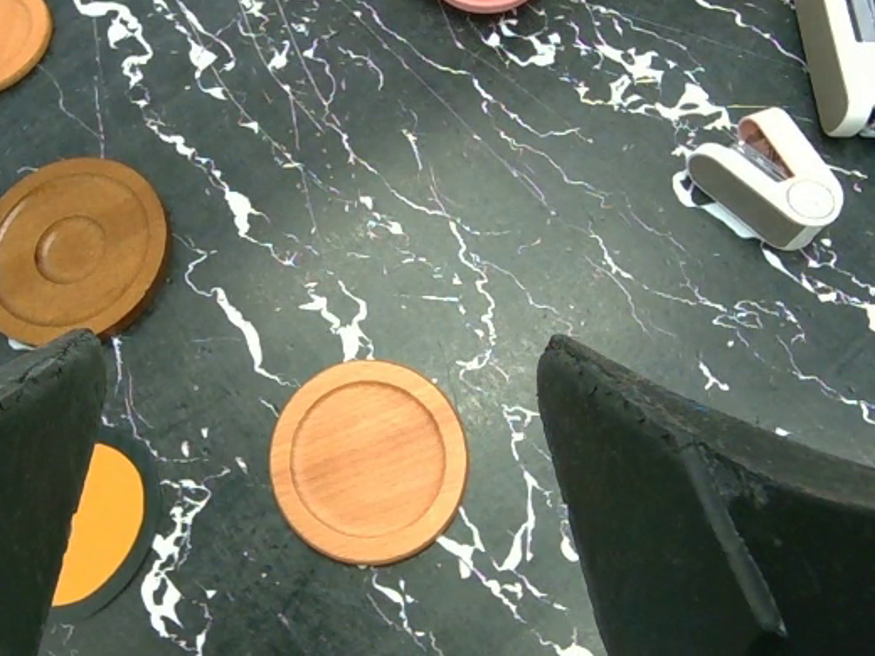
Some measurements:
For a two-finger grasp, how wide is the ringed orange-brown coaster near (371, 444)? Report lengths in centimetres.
8.7 centimeters
